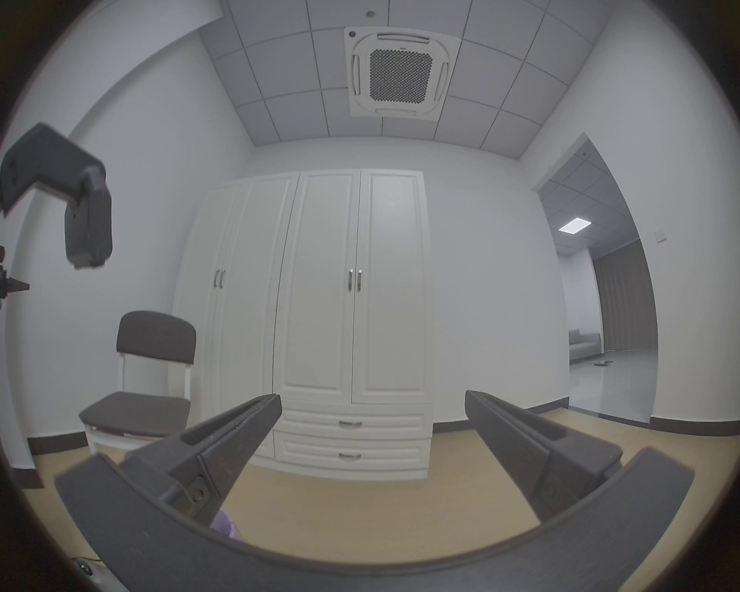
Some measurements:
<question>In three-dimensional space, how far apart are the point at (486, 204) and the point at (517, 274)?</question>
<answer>~30.6in</answer>
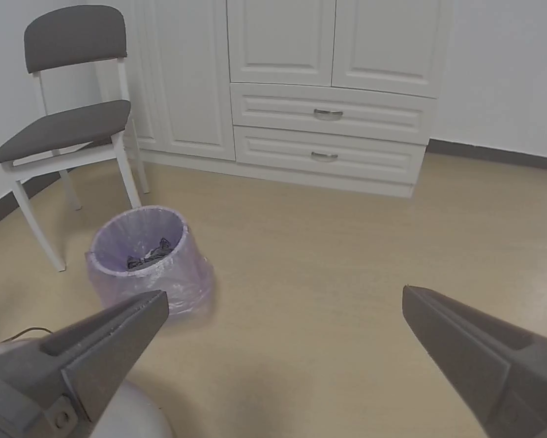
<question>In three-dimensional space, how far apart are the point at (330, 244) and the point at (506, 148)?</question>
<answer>~55.5in</answer>
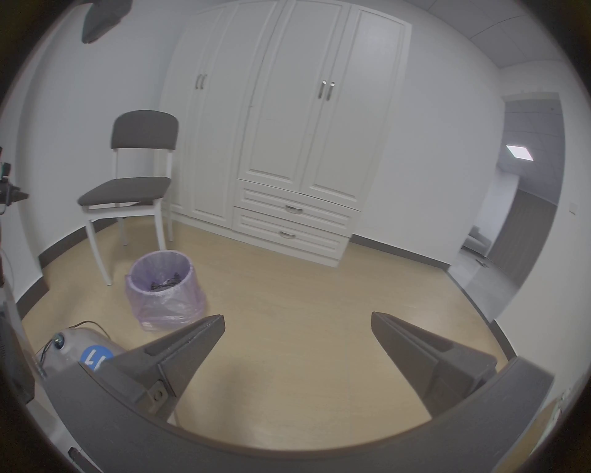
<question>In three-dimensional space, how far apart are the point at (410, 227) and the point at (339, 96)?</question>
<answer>~55.4in</answer>
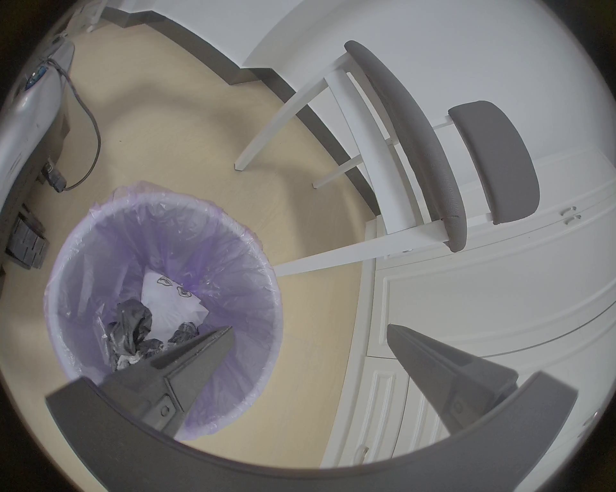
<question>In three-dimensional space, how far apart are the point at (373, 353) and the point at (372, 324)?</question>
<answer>~4.8in</answer>
